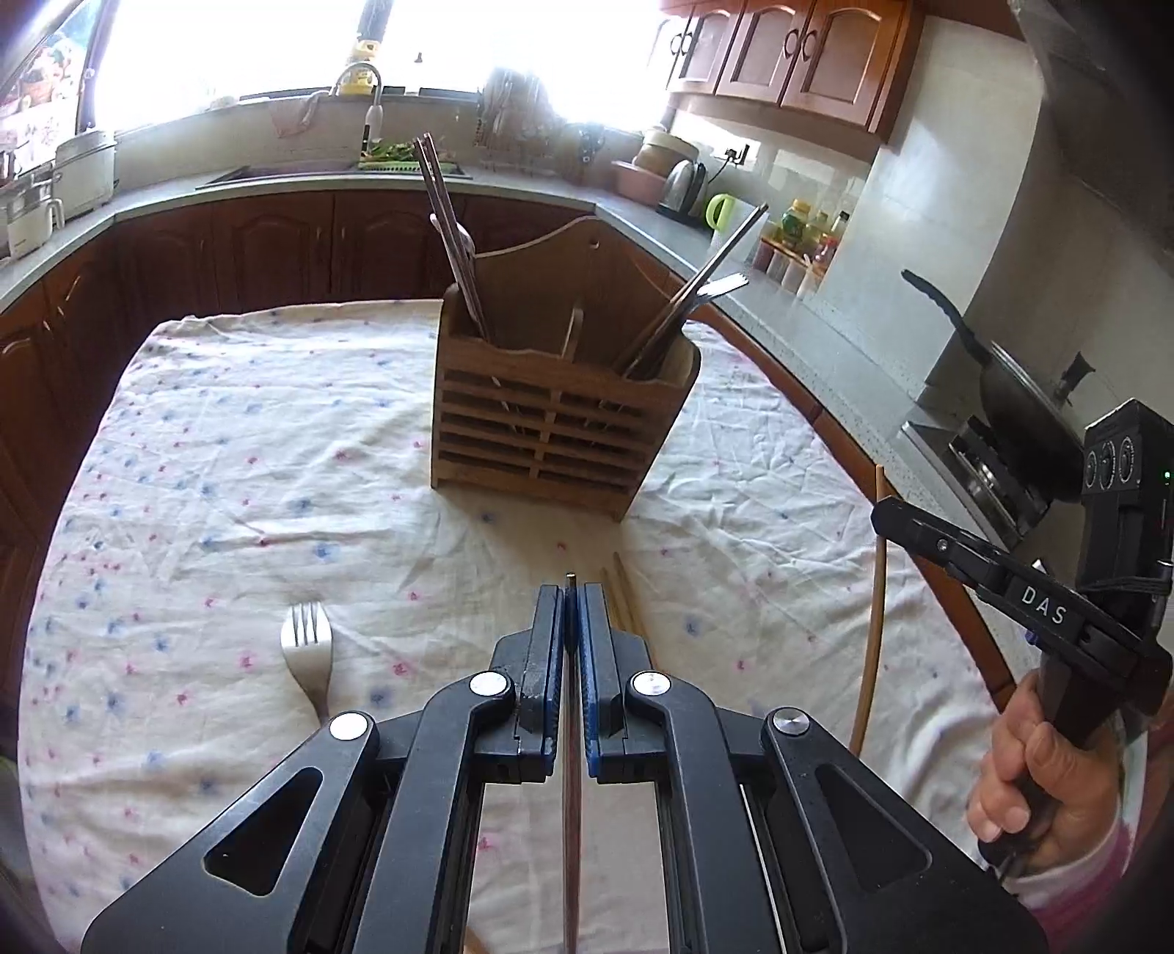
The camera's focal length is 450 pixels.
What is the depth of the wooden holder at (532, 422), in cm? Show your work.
True size ≈ 14.4 cm
Edge pixels: (438, 339), (692, 384)
Size in pixels = √((692 − 438)² + (384 − 339)²) = 258 px
Depth = focal length × true size ÷ size in pixels = 450 × 14.4 ÷ 258 = 25.1 cm
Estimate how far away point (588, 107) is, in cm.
139.7
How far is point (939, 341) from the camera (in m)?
0.583
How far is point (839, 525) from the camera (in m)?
0.397
